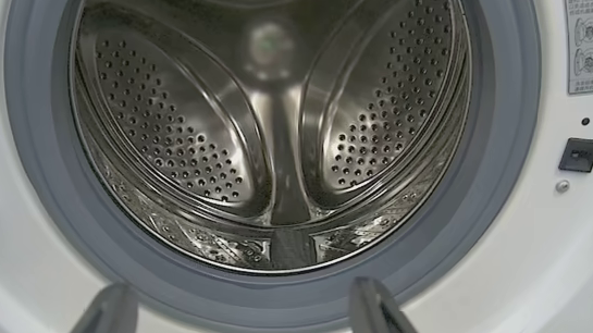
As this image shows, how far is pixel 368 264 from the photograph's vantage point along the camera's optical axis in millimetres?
395

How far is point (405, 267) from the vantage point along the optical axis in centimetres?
37.8

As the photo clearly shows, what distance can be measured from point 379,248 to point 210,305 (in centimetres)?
13.0

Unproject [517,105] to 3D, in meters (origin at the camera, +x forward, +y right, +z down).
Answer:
(0.334, 0.133, -0.036)

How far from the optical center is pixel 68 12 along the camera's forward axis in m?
0.30

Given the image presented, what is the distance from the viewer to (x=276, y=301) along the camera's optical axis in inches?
15.41

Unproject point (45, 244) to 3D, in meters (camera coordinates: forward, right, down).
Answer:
(0.350, -0.170, 0.053)

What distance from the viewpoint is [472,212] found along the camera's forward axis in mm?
362

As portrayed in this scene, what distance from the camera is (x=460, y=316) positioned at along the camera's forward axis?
0.39 meters

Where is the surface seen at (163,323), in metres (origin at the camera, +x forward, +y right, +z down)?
(0.385, -0.098, 0.117)

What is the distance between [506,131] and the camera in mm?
340

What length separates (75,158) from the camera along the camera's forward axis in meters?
0.34

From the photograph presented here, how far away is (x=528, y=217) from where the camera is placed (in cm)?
36.6
